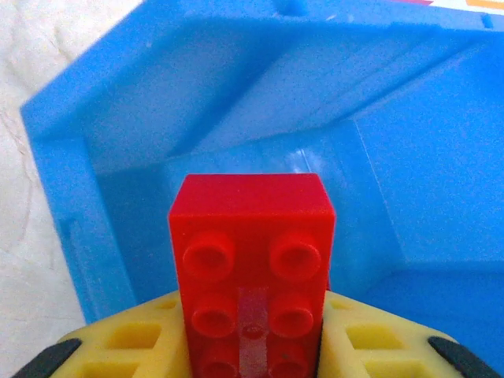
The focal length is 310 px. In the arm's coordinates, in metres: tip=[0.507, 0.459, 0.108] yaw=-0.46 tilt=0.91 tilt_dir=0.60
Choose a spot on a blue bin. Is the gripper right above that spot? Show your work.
Blue bin: pixel (376, 96)
Spot straight below the gripper: (171, 298)
Offset right in the image ≈ 0.116 m
Offset up in the image ≈ 0.127 m
Image right, in the arm's axes = (cos(yaw), sin(yaw)) = (cos(-0.46), sin(-0.46)) = (0.896, -0.444)
Image up, in the arm's axes = (-sin(yaw), cos(yaw)) = (0.444, 0.896)
Move = offset right × image right + offset up × image up = 0.116 × (0.896, -0.444) + 0.127 × (0.444, 0.896) = (0.160, 0.062) m
New position = tip + move = (0.507, 0.459) + (0.160, 0.062) = (0.667, 0.521) m
Length of the move = √(0.160² + 0.062²) = 0.172 m
Lined up (within 0.02 m)? 0.172 ≥ 0.02, so no
